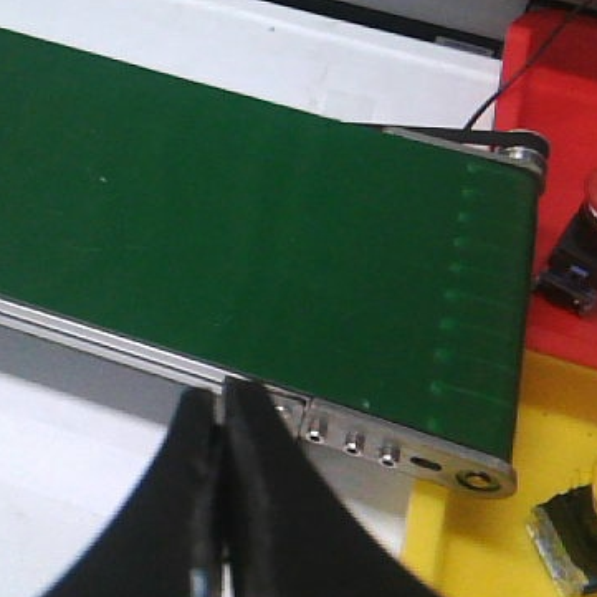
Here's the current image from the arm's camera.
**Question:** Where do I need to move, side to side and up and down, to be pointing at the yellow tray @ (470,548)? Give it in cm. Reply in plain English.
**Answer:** The in-plane displacement between the gripper axis and the yellow tray amounts to 10.3 centimeters right and 17.7 centimeters down.

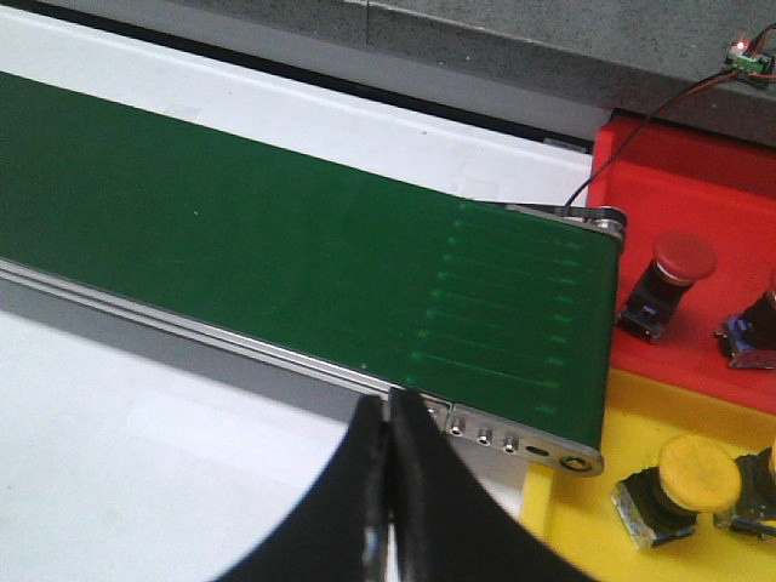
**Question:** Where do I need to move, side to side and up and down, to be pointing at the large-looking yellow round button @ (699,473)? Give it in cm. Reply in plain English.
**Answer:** The in-plane displacement between the gripper axis and the large-looking yellow round button @ (699,473) amounts to 14.5 centimeters right and 11.7 centimeters down.

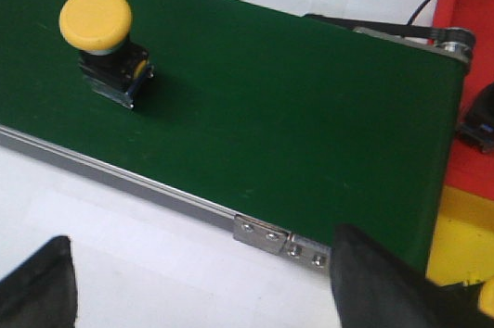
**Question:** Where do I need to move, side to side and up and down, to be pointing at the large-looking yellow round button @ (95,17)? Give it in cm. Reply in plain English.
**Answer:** The in-plane displacement between the gripper axis and the large-looking yellow round button @ (95,17) amounts to 5.6 centimeters left and 4.9 centimeters up.

